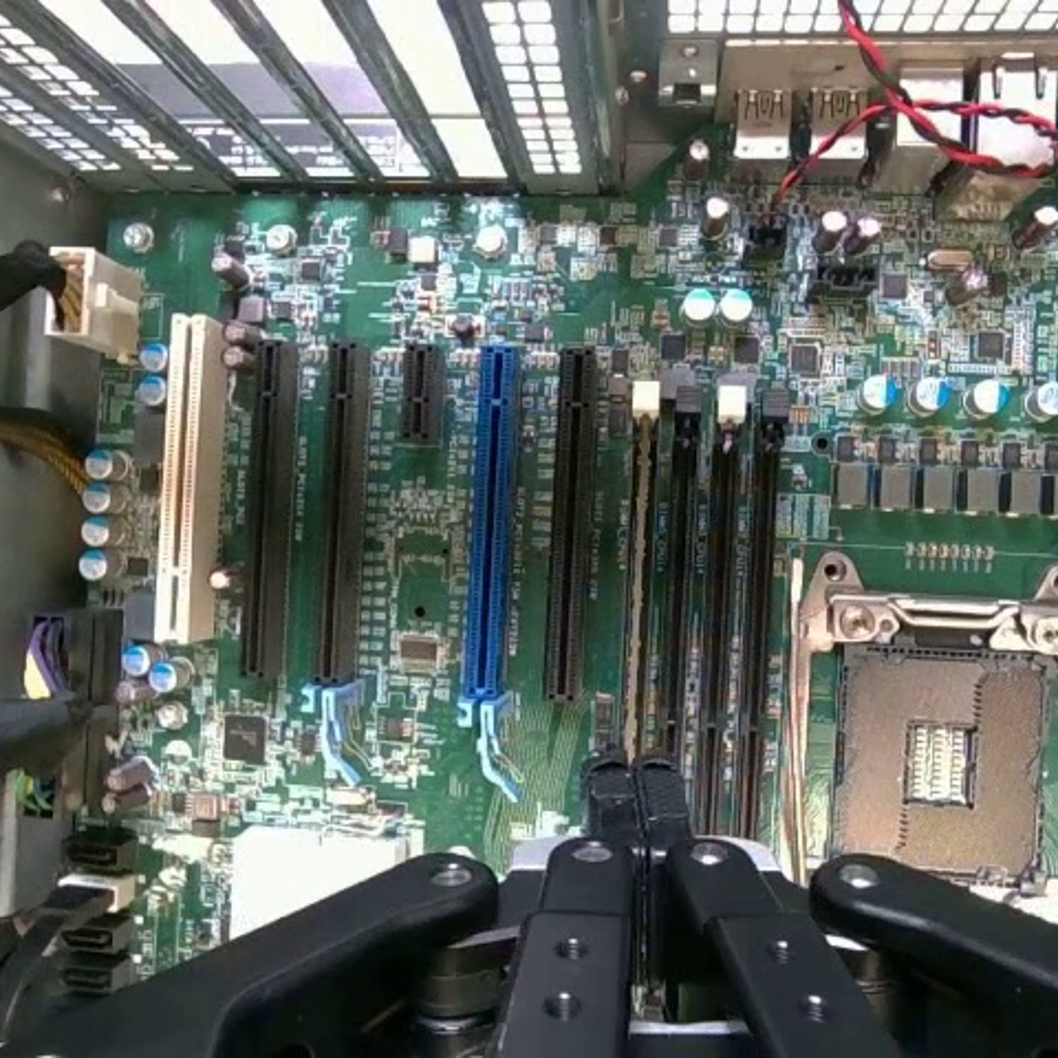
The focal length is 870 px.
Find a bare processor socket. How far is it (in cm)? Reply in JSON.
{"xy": [937, 761], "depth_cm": 21.6}
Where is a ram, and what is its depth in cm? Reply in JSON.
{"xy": [640, 571], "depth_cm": 22.3}
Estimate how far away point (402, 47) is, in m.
0.167
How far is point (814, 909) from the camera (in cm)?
10.2
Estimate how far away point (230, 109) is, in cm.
19.3
